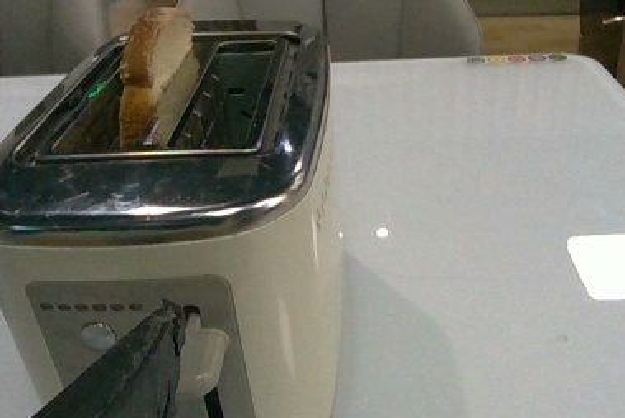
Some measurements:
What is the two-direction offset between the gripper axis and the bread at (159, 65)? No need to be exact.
left: 12 centimetres, then down: 6 centimetres

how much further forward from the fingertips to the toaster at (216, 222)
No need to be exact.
14 centimetres

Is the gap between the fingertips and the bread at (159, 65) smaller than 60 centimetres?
yes

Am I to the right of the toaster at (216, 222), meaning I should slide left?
yes

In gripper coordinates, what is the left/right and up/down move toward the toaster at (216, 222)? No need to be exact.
left: 7 centimetres, then down: 8 centimetres

